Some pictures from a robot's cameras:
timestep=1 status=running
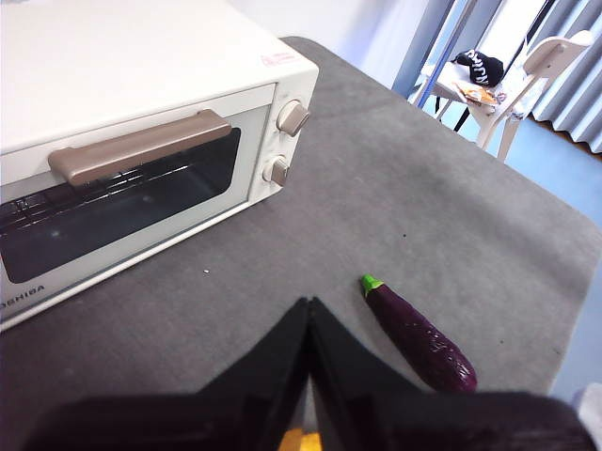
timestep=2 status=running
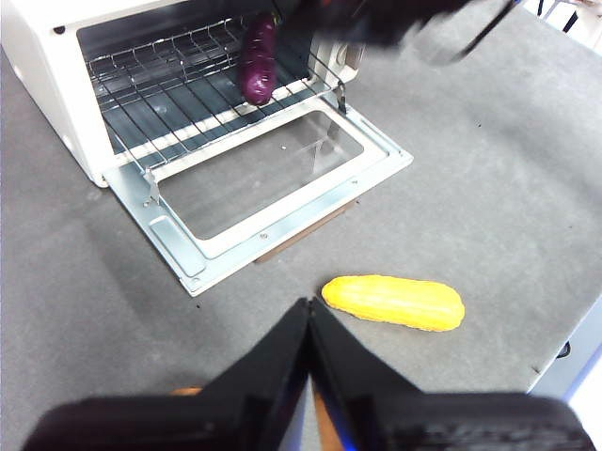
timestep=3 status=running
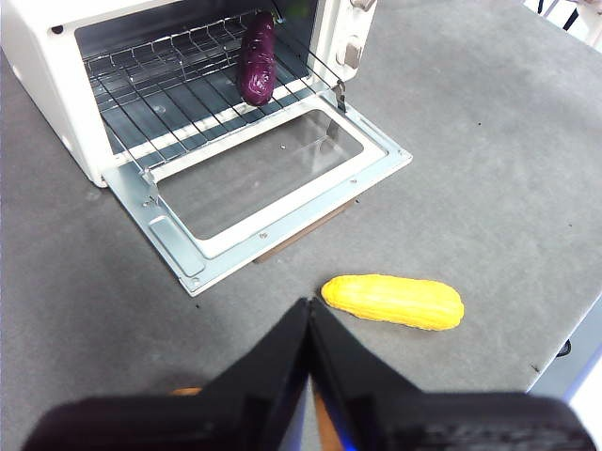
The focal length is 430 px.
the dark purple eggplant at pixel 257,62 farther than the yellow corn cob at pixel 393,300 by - 0.08m.
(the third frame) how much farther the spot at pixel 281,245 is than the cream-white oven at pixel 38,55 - 0.13m.
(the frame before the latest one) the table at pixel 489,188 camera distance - 0.55m.
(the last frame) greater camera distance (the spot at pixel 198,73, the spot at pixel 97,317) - The spot at pixel 198,73.
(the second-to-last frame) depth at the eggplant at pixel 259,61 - 0.48m.
